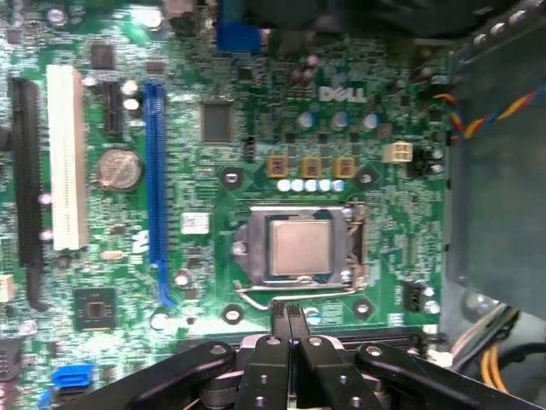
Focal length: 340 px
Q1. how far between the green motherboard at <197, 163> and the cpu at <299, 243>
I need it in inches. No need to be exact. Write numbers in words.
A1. three inches

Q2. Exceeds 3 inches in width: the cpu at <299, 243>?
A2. no

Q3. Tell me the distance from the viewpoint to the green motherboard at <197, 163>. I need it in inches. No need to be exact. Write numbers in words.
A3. seven inches

